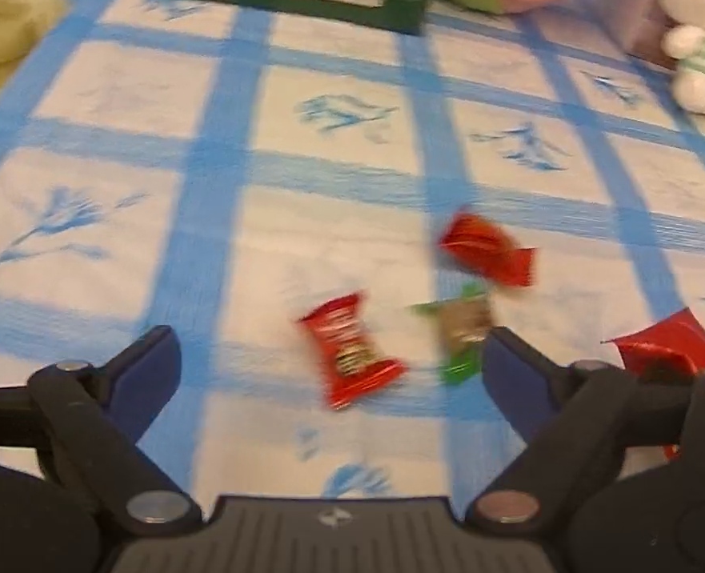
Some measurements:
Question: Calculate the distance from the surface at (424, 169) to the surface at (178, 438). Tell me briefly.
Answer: Best guess: 191 mm.

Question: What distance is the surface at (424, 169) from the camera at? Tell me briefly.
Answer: It's about 311 mm away.

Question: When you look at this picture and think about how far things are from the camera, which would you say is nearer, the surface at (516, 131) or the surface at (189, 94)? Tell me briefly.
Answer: The closer one is the surface at (189, 94).

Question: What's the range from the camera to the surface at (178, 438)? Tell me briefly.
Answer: Roughly 193 mm from the viewpoint.

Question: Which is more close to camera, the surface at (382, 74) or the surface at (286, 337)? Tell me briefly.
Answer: Should be the surface at (286, 337).

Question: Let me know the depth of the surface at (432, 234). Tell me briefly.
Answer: The camera is 282 mm from the surface at (432, 234).

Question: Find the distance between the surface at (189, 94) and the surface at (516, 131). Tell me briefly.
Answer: It's about 201 mm.

